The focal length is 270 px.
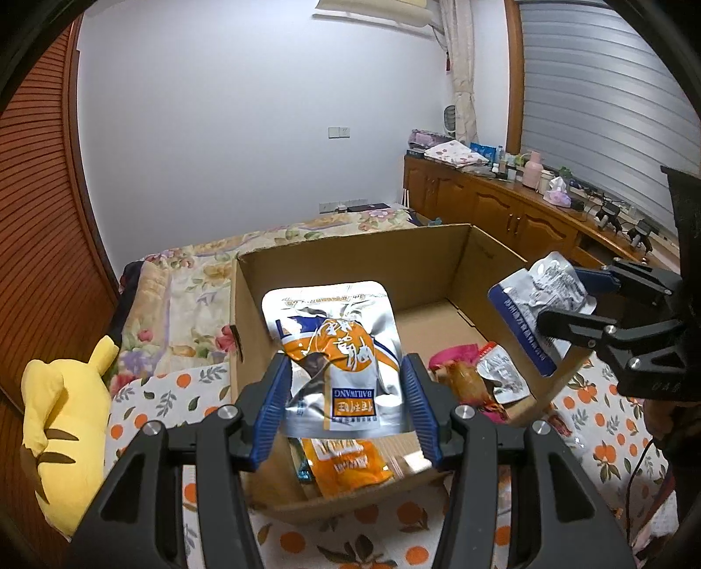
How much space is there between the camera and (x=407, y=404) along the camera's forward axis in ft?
0.359

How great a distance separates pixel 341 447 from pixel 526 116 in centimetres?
214.9

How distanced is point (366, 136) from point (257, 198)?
3.154 feet

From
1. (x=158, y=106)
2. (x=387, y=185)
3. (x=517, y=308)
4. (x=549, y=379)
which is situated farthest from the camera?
(x=387, y=185)

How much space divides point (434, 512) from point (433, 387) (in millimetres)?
174

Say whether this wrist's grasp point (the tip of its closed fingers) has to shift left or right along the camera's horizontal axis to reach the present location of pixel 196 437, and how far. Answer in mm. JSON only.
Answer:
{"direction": "left", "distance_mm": 44}

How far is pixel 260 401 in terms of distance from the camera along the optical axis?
0.271 feet

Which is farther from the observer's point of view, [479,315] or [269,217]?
[269,217]

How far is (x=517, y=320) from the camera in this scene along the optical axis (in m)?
0.134

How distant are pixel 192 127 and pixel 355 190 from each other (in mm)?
1369

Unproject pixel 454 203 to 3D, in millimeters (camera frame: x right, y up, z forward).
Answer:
(736, 611, 1718)

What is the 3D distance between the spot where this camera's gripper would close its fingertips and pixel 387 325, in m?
0.026

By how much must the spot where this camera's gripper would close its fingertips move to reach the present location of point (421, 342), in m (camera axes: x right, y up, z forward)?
(0.093, -0.030, 0.201)

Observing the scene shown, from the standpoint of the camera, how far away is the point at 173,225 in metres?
1.646

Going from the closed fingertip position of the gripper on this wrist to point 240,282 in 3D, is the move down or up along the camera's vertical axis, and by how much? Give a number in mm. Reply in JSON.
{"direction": "up", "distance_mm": 43}

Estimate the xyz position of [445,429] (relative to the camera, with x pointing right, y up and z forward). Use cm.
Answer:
(3.0, -4.3, 7.1)

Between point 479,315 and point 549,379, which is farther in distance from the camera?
point 479,315

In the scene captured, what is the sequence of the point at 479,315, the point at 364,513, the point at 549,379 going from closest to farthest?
the point at 364,513 < the point at 549,379 < the point at 479,315

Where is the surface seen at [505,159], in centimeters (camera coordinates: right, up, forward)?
(108.7, 91.6, 147.8)

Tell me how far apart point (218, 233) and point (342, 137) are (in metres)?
1.190

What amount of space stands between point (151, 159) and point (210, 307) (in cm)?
139.6

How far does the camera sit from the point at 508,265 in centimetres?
28.5

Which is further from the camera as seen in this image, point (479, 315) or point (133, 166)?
point (133, 166)

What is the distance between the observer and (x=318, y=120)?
1.657 meters

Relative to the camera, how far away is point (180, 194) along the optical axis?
1549mm

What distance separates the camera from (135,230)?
1506mm

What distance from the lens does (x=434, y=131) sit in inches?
79.14
